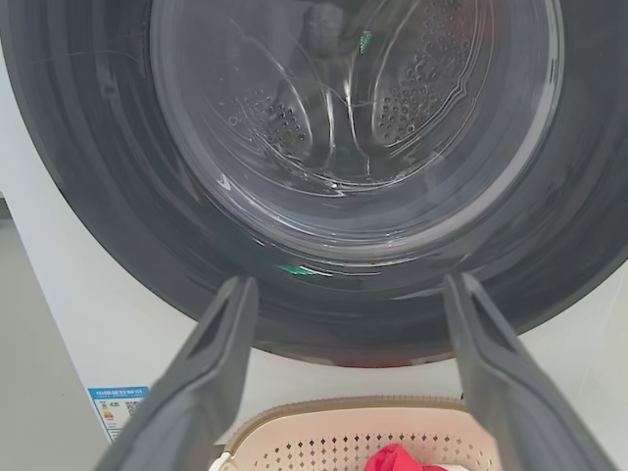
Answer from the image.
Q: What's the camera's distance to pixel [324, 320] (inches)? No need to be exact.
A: Around 16 in
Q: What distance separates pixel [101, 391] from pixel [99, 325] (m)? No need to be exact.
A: Around 0.11 m
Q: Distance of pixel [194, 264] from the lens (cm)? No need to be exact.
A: Around 41 cm
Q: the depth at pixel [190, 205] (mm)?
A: Around 399 mm
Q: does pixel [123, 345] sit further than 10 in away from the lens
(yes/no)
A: Yes
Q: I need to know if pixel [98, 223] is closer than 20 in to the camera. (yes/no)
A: Yes
